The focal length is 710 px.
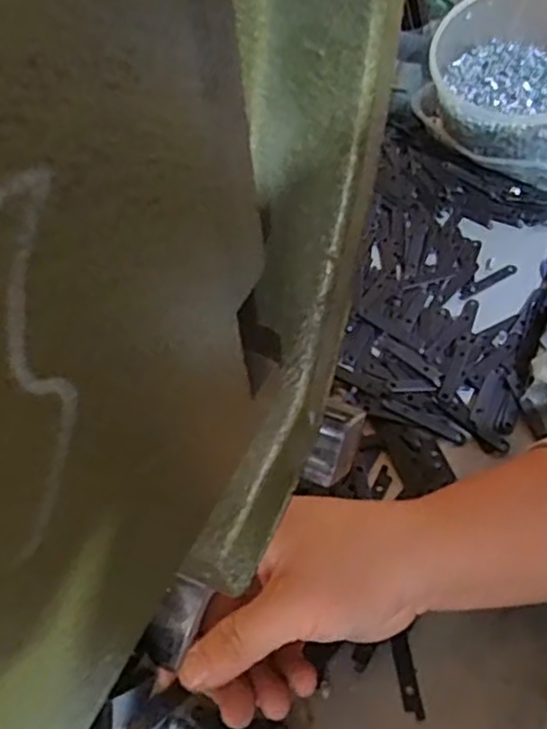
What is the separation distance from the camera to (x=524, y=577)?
304mm

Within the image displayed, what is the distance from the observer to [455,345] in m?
0.453

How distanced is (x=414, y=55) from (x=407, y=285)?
0.934 feet

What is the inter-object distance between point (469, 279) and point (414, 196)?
0.097 m

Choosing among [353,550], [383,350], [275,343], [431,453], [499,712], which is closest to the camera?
[275,343]

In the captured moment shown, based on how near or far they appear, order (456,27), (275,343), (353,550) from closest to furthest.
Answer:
(275,343)
(353,550)
(456,27)

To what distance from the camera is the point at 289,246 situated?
0.171 meters

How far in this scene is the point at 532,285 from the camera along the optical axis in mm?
501

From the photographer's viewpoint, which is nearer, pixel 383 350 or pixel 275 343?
pixel 275 343

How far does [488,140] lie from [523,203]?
5.6 cm

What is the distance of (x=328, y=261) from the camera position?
0.556ft

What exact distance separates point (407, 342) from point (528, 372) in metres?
0.079

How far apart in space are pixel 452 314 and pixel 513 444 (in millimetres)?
110

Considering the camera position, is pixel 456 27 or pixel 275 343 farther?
pixel 456 27

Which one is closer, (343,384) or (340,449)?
(340,449)

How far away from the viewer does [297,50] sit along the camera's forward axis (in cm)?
15.8

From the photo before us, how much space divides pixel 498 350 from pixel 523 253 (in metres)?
0.104

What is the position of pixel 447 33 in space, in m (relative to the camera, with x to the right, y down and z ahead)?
(0.150, -0.281, 0.596)

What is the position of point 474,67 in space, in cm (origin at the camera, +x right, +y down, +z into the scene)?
(17.0, -24.8, 58.4)

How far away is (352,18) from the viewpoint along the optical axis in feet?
0.486

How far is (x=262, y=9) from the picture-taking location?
0.510 ft

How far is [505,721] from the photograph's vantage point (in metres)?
0.323

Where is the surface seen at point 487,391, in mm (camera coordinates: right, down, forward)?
(135, 17, 433)
